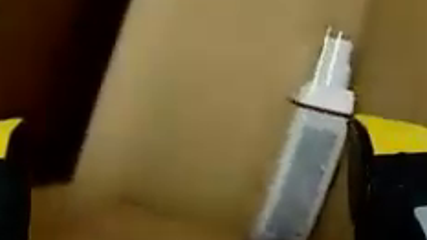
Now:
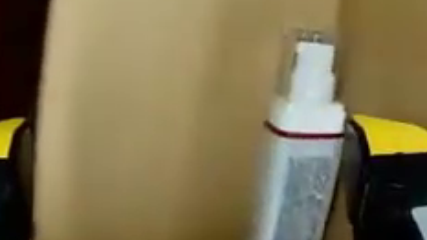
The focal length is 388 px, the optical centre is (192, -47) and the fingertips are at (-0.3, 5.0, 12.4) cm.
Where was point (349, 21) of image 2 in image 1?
[368, 30]
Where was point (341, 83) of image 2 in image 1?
[355, 75]
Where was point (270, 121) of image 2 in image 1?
[293, 96]
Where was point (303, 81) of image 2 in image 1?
[325, 68]
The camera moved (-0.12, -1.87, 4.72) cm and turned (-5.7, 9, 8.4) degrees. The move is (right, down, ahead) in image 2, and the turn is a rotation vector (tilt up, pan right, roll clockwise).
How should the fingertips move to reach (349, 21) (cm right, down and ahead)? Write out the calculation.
Match in image 1: (368, 30)
Lens distortion: significant, but it mostly cancels in the depth
Without the rotation = (368, 30) rotated by (5.7, -9, -8.4) degrees = (303, -33)
Parallax in y = -33 - 21 = -54 px
Pixels from centre = -33 - (-47) = 14 px
Depth = (focal length * move down - pixels from centre * move ahead) / parallax = (388 * (-1.87) - 14 * 4.72) / (-54) = (-725.56 - 66.08) / (-54) = -791.64 / (-54) = 14.7 cm
Right of the camera ≈ 6.4 cm
Down from the camera ≈ 2.7 cm
From the fingertips = (right, down, depth) - fingertips = (6.4, 2.7, 14.7) - (-0.3, 5.0, 12.4) = (6.7, -2.3, 2.3) cm
Between the fingers? no
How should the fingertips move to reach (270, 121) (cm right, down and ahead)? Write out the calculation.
Match in image 1: (293, 96)
Lens distortion: significant, but it mostly cancels in the depth
Without the rotation = (293, 96) rotated by (5.7, -9, -8.4) degrees = (244, 39)
Parallax in y = 39 - 121 = -82 px
Pixels from centre = 39 - (-47) = 86 px
Depth = (focal length * move down - pixels from centre * move ahead) / parallax = (388 * (-1.87) - 86 * 4.72) / (-82) = (-725.56 - 405.92) / (-82) = -1131.48 / (-82) = 13.8 cm
Right of the camera ≈ 3.0 cm
Down from the camera ≈ 6.5 cm
From the fingertips = (right, down, depth) - fingertips = (3.0, 6.5, 13.8) - (-0.3, 5.0, 12.4) = (3.3, 1.5, 1.4) cm
Between the fingers? maybe
